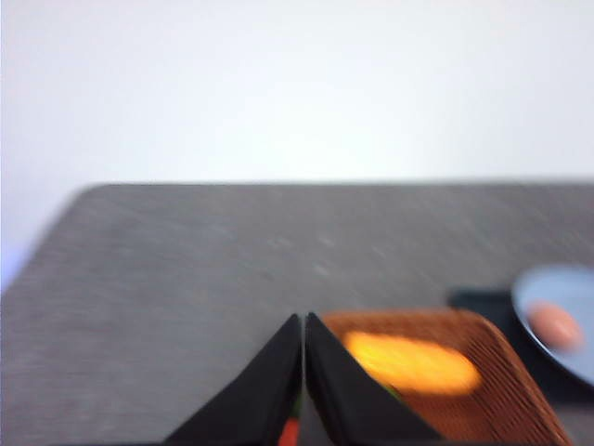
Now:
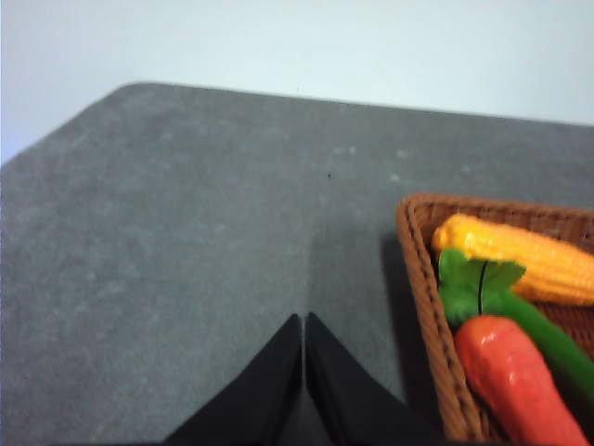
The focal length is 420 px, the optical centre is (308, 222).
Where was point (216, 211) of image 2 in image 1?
[174, 332]
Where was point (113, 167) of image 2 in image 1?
[81, 297]
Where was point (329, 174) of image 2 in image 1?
[266, 274]
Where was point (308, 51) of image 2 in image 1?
[241, 146]
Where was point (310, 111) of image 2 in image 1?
[248, 200]
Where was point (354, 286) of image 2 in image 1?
hidden
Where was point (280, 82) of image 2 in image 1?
[220, 172]
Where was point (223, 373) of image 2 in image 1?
out of view
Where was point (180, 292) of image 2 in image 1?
[152, 423]
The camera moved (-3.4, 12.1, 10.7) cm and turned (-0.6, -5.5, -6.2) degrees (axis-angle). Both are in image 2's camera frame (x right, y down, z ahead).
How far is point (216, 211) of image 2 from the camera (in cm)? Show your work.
Match in image 1: (174, 332)
Lens distortion: small
With the camera's turn undone = (174, 332) rotated by (0.6, 5.5, 6.2) degrees = (207, 312)
Disparity in y = 312 - 211 = 101 px
Pixels from centre = 312 - 222 = 90 px
Depth = (focal length × move down - pixels from centre × move ahead) / disparity = (420 × 12.1 - 90 × 10.7) / 101 = (5082 - 963) / 101 = 4119 / 101 = 40.8 cm
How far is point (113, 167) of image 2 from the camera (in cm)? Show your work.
Match in image 1: (81, 297)
Lens distortion: small
With the camera's turn undone = (81, 297) rotated by (0.6, 5.5, 6.2) degrees = (125, 268)
Disparity in y = 268 - 167 = 101 px
Pixels from centre = 268 - 222 = 46 px
Depth = (focal length × move down - pixels from centre × move ahead) / disparity = (420 × 12.1 - 46 × 10.7) / 101 = (5082 - 492.2) / 101 = 4589.8 / 101 = 45.4 cm
